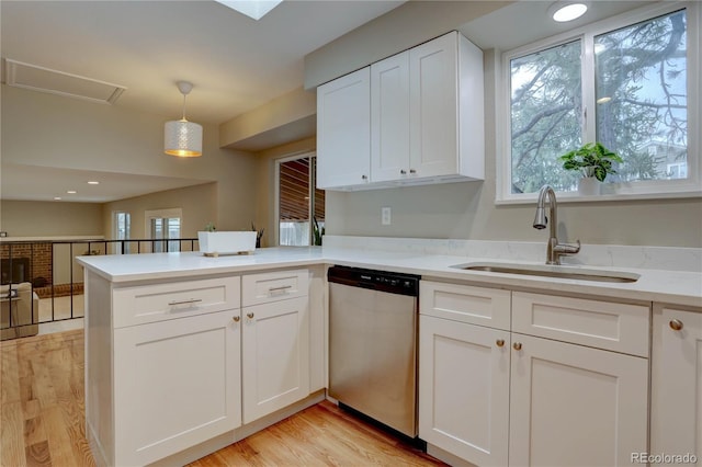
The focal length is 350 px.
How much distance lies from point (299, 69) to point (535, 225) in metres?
2.09

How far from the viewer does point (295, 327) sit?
6.20 ft

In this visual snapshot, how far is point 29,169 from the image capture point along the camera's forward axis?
3330 millimetres

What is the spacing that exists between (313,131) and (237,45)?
119 cm

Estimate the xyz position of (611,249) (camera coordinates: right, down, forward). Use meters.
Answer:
(1.19, 0.07, 1.61)

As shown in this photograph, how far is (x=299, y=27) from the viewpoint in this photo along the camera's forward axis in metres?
2.20

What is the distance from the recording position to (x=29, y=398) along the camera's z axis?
7.10 feet

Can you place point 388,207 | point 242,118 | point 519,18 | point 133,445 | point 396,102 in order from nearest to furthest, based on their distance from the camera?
point 133,445 < point 519,18 < point 396,102 < point 388,207 < point 242,118

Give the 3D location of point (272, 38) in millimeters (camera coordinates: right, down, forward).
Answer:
(-513, -1274, 2314)

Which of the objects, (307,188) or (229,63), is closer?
(229,63)

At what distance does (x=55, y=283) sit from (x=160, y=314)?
9.92m

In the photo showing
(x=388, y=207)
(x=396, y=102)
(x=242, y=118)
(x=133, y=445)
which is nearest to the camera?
(x=133, y=445)

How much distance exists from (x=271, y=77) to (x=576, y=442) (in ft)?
9.68

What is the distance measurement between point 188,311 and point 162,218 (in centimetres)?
516

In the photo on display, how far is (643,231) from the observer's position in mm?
1548

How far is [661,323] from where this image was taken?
1035mm

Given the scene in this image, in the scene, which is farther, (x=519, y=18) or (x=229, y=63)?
(x=229, y=63)

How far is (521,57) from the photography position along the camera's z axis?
6.53 feet

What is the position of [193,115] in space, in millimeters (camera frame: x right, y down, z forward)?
(-1671, -1252, 3754)

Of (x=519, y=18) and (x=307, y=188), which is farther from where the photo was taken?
(x=307, y=188)

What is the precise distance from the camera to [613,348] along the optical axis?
3.64ft

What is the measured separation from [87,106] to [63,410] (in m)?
2.66

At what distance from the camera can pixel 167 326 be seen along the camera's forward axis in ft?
4.78
